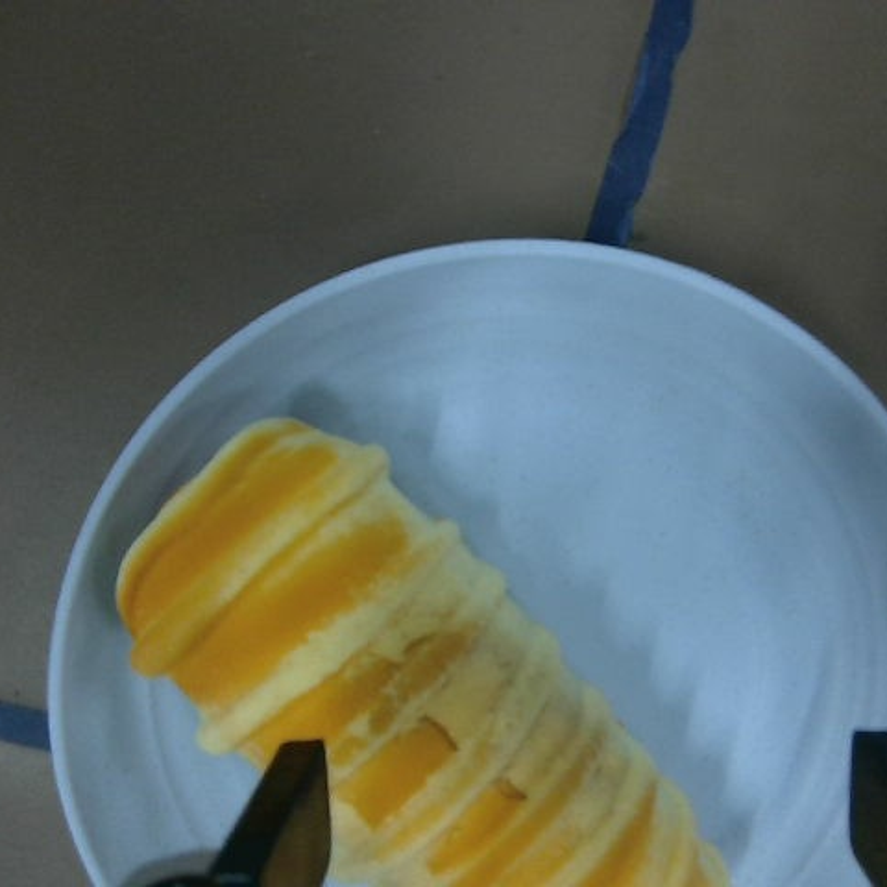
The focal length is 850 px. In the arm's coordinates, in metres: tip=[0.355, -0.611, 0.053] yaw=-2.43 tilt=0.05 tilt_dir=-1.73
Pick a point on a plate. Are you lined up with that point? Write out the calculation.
Plate: pixel (690, 490)
Spot straight below the gripper: (577, 728)
Offset right in the image ~ 0.030 m
Offset up in the image ~ 0.045 m
Image right, in the arm's axes = (cos(yaw), sin(yaw)) = (cos(-2.43), sin(-2.43)) = (-0.757, -0.653)
Image up, in the arm's axes = (-sin(yaw), cos(yaw)) = (0.653, -0.757)
Move = offset right * image right + offset up * image up = 0.030 * (-0.757, -0.653) + 0.045 * (0.653, -0.757) = (0.007, -0.054) m
Goal = tip + move = (0.355, -0.611) + (0.007, -0.054) = (0.362, -0.665) m
Length of the move = sqrt(0.007**2 + (-0.054)**2) = 0.054 m
Lined up (within 0.02 m)? 0.054 >= 0.02, so no
